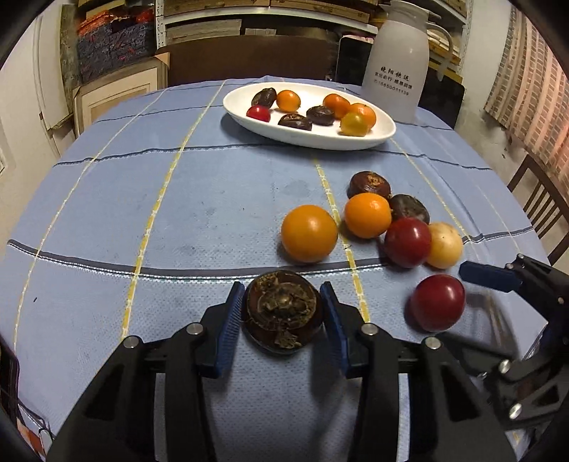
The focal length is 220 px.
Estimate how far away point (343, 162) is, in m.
0.23
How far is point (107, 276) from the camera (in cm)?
12.5
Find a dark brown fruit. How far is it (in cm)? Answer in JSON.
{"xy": [281, 315], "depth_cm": 9.7}
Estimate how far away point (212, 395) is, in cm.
9.0
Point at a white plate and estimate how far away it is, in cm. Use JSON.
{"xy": [309, 137], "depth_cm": 20.3}
